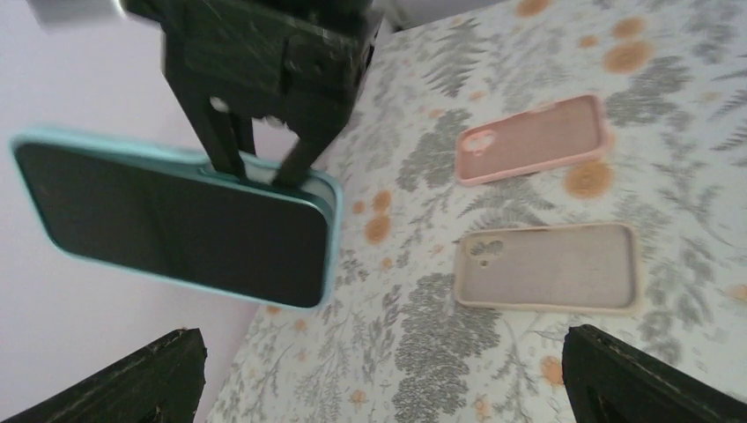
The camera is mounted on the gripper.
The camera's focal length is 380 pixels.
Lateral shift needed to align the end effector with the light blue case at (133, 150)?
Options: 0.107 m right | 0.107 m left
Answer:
0.107 m left
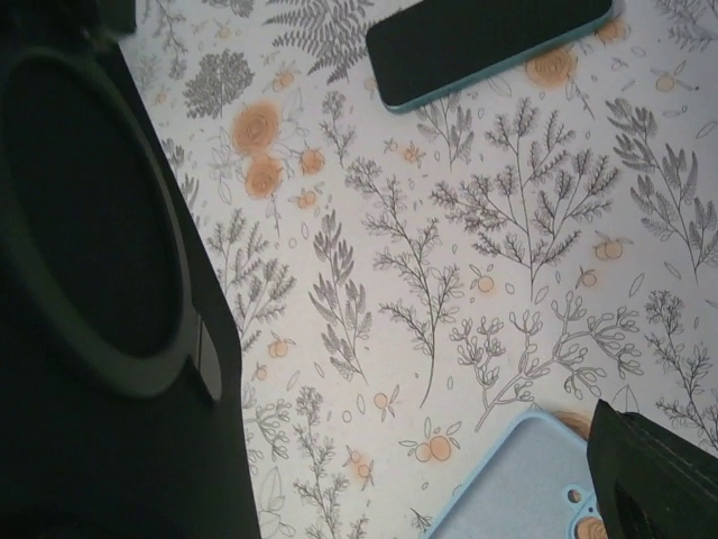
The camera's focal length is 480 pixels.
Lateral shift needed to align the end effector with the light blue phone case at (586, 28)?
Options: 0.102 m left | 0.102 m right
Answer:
0.102 m right
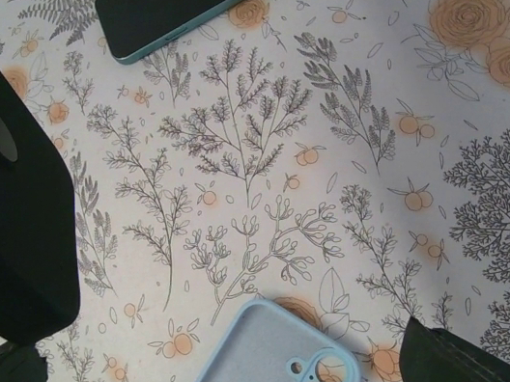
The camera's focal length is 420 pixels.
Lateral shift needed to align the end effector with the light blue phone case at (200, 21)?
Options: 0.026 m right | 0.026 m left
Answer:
0.026 m left
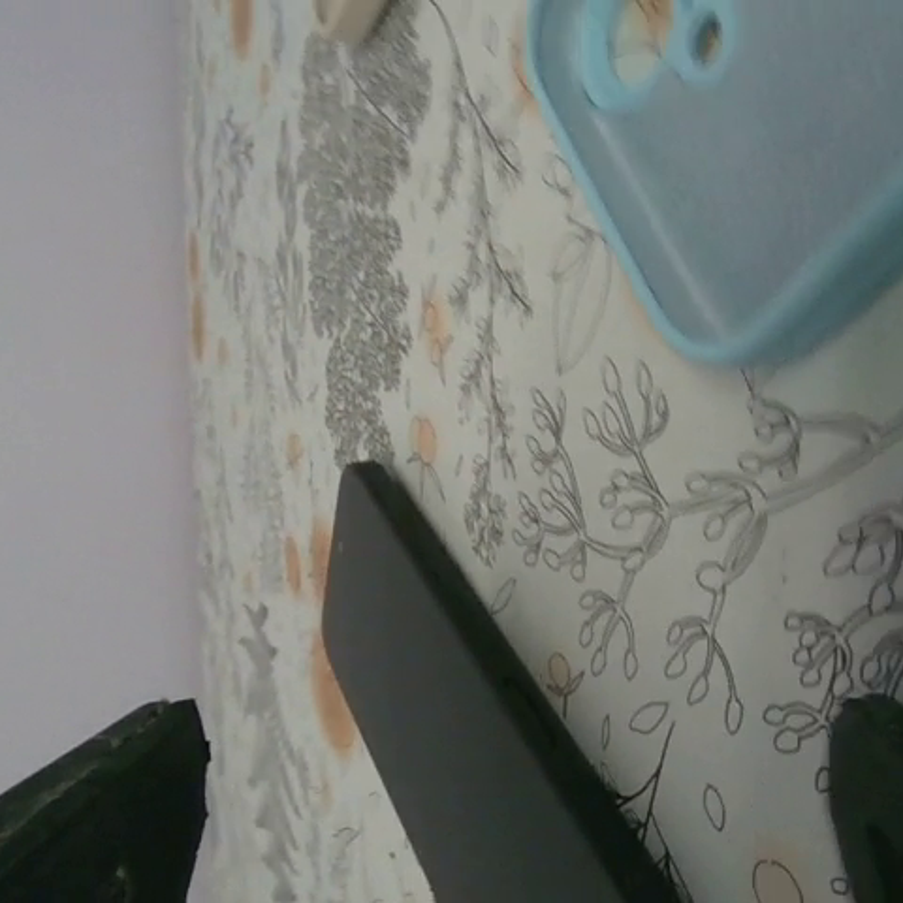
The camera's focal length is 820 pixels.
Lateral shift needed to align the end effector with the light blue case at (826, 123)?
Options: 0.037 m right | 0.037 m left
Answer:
0.037 m right
